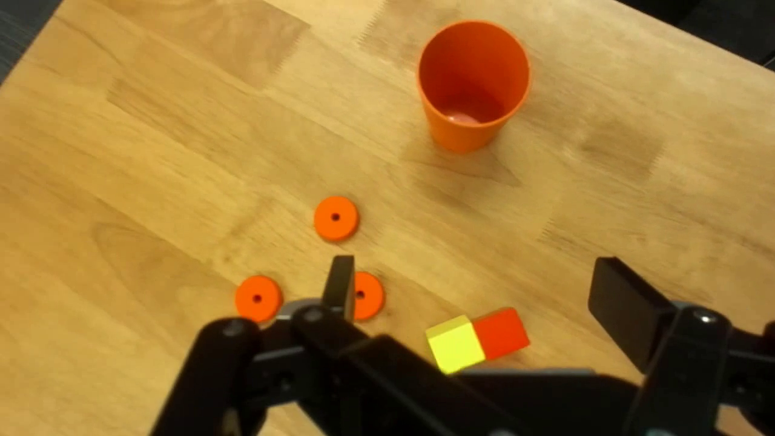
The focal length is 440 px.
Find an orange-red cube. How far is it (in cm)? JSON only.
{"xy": [501, 333], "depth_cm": 31.9}
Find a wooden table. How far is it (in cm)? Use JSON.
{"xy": [181, 181], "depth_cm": 38.4}
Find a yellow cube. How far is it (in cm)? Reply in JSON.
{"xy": [455, 345], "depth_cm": 32.2}
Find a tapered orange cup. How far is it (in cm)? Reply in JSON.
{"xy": [461, 137], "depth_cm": 31.6}
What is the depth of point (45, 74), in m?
0.410
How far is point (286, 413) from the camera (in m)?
0.346
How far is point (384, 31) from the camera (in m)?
0.397
